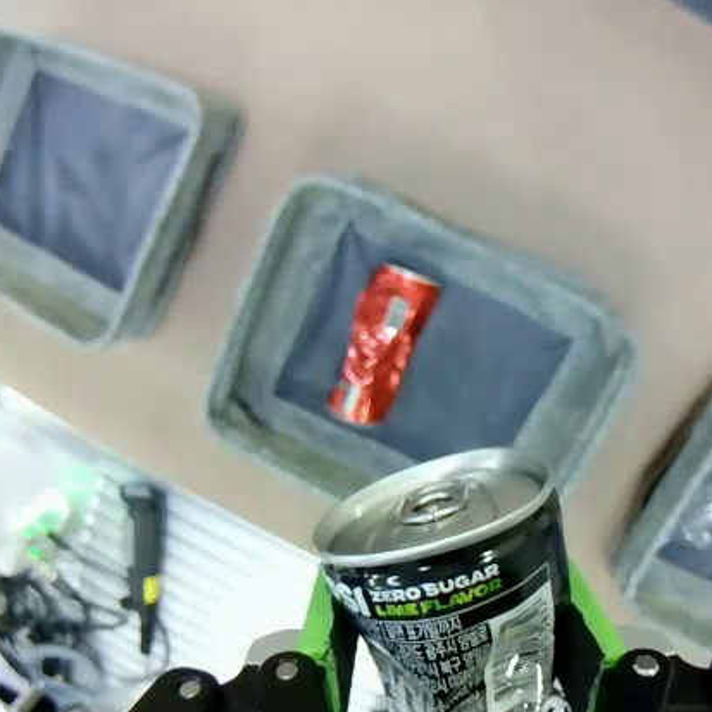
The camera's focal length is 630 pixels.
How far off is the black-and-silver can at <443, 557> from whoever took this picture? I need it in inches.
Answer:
4.0 in
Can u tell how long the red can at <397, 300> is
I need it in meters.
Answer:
0.124 m
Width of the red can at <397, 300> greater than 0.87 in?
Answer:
yep
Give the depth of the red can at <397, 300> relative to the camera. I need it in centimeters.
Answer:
46.8 cm
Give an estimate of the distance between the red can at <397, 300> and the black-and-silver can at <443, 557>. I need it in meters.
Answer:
0.385 m
